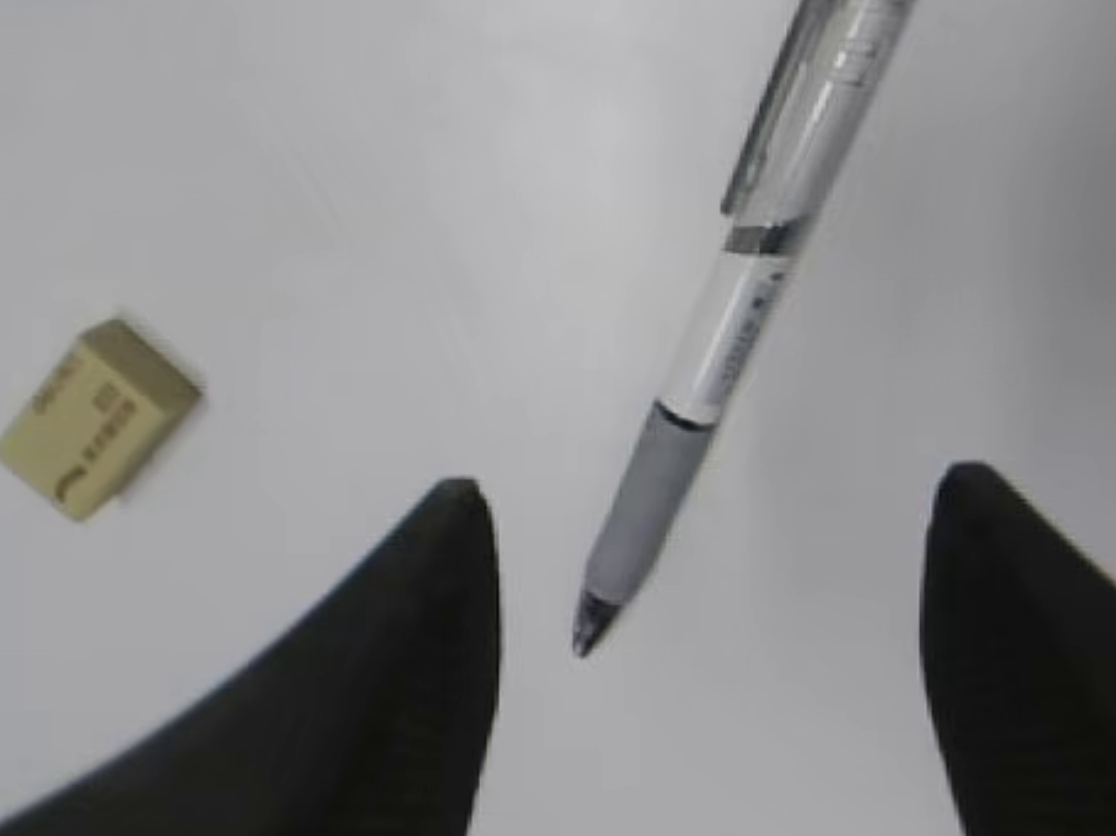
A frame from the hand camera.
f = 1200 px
Q1. If this photo were printed across a two-page spread, which page would the eraser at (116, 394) be on, left or right?
A1. left

Q2. Suppose the picture is rotated 270 degrees counterclockwise. Is the eraser then in the bottom or top half?
A2. top

